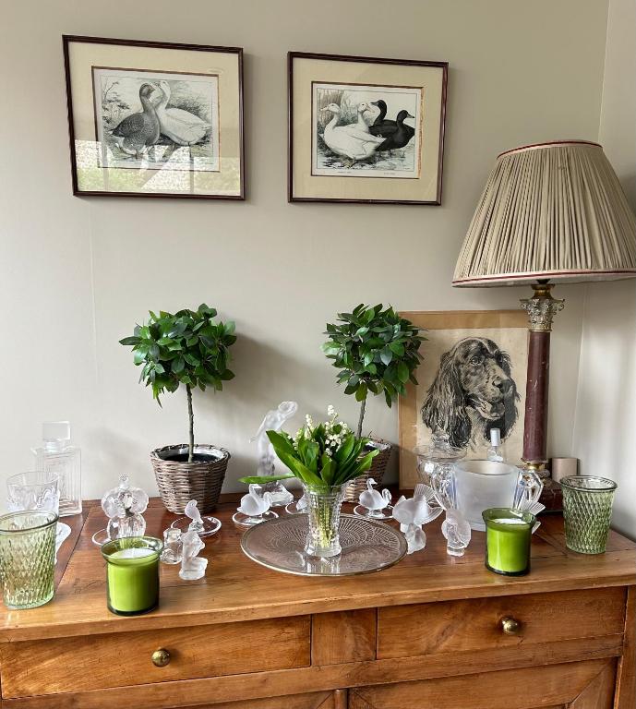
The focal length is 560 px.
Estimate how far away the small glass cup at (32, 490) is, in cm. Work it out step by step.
Opposite edges: (7, 493), (59, 493)
Actual span ≈ 11.8 cm
Span in the image = 59 - 7 = 52 px
Distance = focal length * actual span / span in the image = 560 * 11.8 / 52 = 127.1 cm
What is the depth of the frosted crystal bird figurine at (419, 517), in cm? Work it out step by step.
Opposite edges: (401, 496), (423, 548)
Actual span ≈ 12.8 cm
Span in the image = sqrt((423 - 401)^2 + (548 - 496)^2) = 56 px
Distance = focal length * actual span / span in the image = 560 * 12.8 / 56 = 128.0 cm
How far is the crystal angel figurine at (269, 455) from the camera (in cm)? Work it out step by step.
Opposite edges: (283, 401), (279, 506)
Actual span ≈ 27.4 cm
Span in the image = sqrt((283 - 279)^2 + (506 - 401)^2) = 105 px
Distance = focal length * actual span / span in the image = 560 * 27.4 / 105 = 146.1 cm
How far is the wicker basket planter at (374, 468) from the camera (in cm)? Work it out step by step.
Opposite edges: (384, 441), (356, 503)
Actual span ≈ 18.0 cm
Span in the image = sqrt((384 - 356)^2 + (503 - 441)^2) = 68 px
Distance = focal length * actual span / span in the image = 560 * 18.0 / 68 = 148.2 cm
